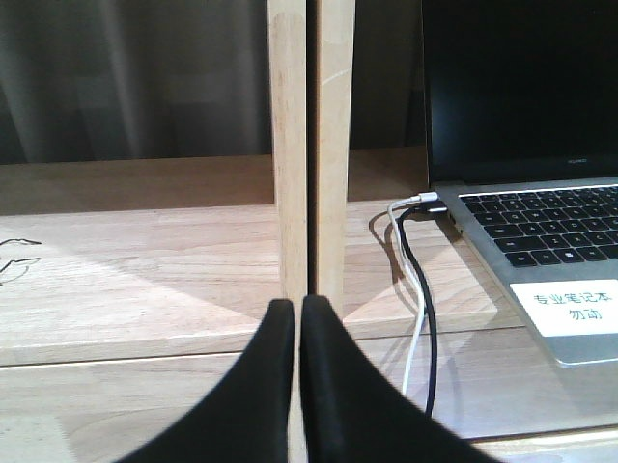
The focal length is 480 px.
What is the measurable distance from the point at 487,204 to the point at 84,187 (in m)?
0.410

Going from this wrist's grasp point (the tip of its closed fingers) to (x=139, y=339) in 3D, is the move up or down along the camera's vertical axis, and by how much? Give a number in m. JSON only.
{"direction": "down", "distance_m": 0.054}

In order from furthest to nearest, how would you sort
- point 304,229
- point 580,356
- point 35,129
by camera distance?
1. point 35,129
2. point 580,356
3. point 304,229

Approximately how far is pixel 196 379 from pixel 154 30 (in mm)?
451

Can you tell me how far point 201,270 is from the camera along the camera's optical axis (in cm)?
37.6

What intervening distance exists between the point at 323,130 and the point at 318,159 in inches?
0.63

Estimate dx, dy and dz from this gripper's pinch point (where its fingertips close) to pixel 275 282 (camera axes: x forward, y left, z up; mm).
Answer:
(242, 17, -24)

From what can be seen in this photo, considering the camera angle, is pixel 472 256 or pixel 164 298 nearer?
pixel 164 298

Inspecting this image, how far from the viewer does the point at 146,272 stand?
37.7 centimetres

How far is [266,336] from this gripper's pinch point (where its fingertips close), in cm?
3.5

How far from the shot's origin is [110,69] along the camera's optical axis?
616mm

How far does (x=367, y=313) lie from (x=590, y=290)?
0.160m

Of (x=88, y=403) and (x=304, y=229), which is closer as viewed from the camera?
(x=304, y=229)

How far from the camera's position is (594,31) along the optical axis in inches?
18.64

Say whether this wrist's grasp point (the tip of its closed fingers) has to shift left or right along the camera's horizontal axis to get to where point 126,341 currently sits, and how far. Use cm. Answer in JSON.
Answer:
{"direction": "left", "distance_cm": 11.2}

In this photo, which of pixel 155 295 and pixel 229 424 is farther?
pixel 155 295

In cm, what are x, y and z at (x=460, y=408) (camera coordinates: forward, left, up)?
(35.7, -12.1, -14.7)

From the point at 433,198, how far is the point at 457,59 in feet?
0.456

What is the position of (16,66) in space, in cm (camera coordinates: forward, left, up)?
(59.3, 34.6, 17.9)

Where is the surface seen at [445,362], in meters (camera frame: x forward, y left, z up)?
(0.338, -0.104, -0.107)

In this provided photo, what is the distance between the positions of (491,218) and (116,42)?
48.6 centimetres

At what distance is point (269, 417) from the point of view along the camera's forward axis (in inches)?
2.71

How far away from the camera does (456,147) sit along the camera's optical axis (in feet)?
1.573

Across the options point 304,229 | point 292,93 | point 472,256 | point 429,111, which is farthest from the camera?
point 429,111

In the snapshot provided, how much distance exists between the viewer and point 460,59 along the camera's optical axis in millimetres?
468

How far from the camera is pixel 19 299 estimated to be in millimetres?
354

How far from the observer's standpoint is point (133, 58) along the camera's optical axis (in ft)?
2.009
